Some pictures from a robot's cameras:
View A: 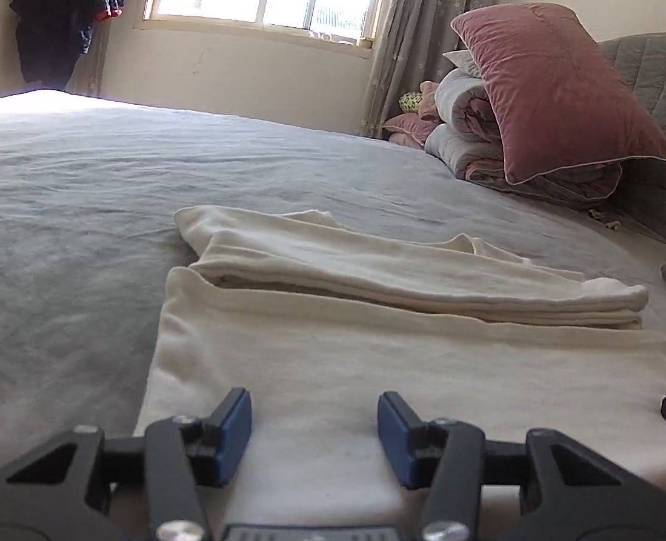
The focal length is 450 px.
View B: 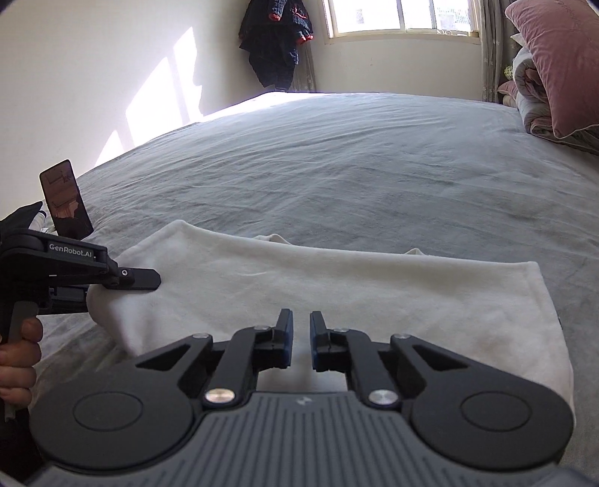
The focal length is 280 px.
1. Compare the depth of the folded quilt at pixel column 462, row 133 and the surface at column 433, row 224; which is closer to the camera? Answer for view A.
Going with the surface at column 433, row 224.
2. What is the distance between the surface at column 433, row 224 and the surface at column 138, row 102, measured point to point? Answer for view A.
They're about 2.44 m apart.
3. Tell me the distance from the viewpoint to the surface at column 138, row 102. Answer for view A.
It's roughly 2.39 m from the lens.
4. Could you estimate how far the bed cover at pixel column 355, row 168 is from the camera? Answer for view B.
0.43 m or so.
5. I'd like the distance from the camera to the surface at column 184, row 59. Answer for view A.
It's 2.35 m away.
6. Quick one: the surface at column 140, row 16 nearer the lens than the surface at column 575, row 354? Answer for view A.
No.
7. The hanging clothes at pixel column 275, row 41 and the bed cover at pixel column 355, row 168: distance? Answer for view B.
Around 2.23 m, point to point.
